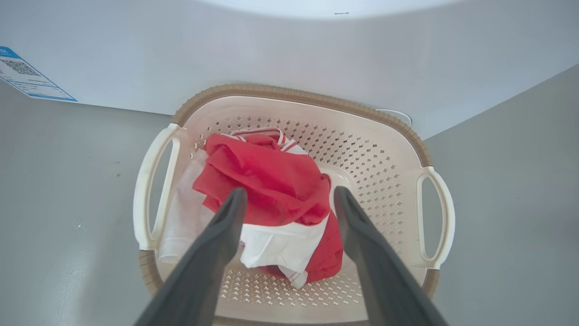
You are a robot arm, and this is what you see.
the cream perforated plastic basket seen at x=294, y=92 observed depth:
256 millimetres.
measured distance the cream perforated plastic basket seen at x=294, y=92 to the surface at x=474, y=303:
570 millimetres.
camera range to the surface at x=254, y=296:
225 millimetres.
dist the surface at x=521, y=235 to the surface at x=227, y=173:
747 millimetres.
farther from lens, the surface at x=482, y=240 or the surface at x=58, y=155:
The surface at x=482, y=240.
